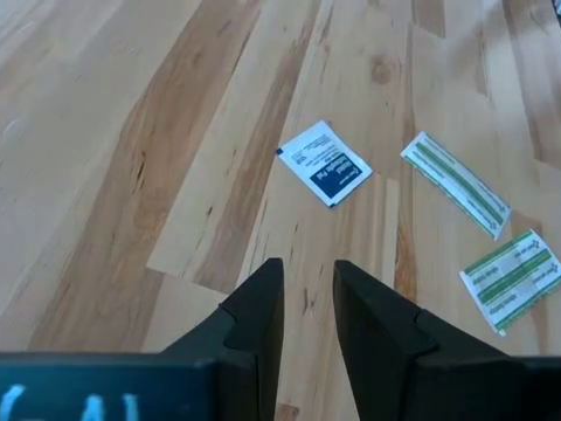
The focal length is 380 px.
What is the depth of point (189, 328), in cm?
17.2
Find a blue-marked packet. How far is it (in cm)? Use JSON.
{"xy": [320, 159], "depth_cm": 24.7}
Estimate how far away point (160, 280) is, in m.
0.178
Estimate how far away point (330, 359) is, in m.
0.186
